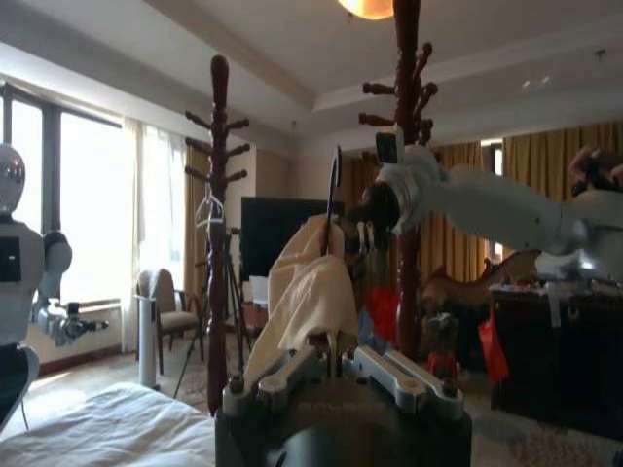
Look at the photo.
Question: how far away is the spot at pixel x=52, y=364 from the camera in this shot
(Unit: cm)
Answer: 347.3

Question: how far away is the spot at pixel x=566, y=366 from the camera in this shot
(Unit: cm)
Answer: 260.0

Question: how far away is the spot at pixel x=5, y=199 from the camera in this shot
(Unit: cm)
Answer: 135.4

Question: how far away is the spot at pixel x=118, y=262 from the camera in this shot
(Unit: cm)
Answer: 429.1

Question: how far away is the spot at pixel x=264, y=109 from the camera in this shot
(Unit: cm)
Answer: 437.3

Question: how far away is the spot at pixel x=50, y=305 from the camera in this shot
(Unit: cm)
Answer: 151.7

